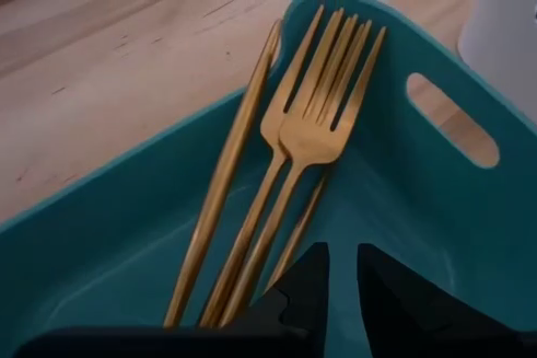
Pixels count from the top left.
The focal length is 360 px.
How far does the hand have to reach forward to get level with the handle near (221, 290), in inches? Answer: 0.4 in
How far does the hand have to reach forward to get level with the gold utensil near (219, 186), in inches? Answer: 1.4 in
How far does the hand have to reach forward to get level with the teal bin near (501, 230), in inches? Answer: 1.0 in
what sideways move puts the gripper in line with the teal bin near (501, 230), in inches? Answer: right: 2.4 in
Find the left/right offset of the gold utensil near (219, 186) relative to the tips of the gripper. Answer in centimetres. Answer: left: 4.8 cm
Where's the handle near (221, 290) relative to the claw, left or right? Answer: left
